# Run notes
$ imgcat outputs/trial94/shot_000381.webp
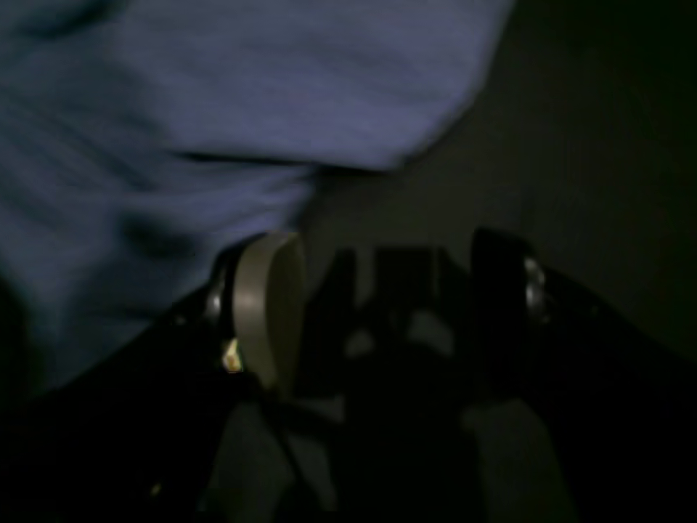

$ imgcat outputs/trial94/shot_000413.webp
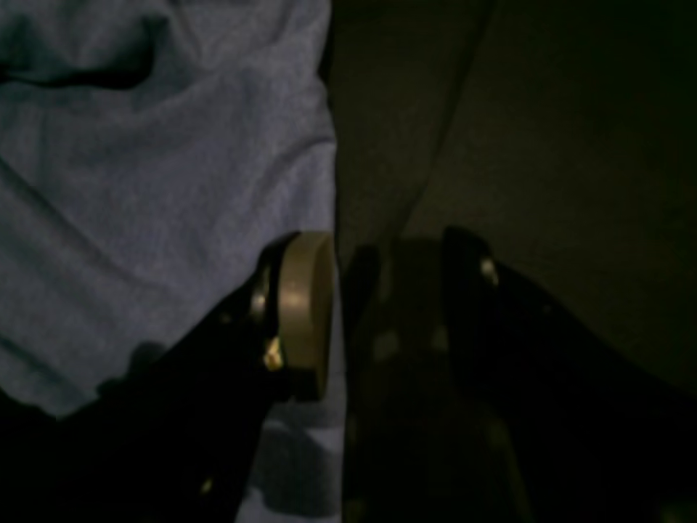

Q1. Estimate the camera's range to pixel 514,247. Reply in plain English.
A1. That's 21.9 cm.

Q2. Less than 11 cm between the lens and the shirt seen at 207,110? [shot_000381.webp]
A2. no

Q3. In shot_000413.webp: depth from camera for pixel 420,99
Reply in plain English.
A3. The depth is 24.2 cm.

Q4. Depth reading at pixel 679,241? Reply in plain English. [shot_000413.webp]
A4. The camera is 21.9 cm from pixel 679,241.

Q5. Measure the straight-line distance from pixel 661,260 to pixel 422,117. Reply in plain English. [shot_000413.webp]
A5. 16.4 cm or so.

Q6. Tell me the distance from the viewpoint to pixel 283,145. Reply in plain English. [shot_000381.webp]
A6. Somewhere near 24.4 cm.

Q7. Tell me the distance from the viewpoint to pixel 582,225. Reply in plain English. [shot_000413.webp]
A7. Estimated at 22.2 cm.

